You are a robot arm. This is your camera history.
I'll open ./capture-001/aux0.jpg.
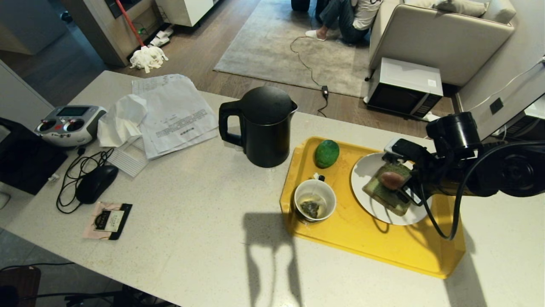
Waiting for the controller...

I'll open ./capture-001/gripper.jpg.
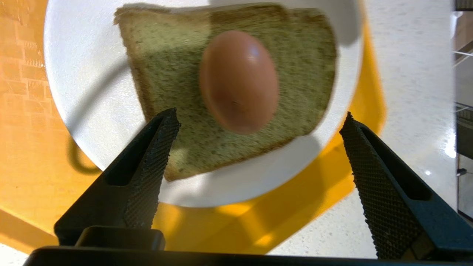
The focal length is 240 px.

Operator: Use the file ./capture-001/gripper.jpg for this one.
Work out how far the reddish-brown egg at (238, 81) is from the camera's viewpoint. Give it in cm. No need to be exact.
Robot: 12 cm.
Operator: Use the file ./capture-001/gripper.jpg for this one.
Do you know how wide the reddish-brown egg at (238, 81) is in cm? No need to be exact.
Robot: 4 cm.
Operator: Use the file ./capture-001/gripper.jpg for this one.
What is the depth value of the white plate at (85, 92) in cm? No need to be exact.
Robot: 14 cm.
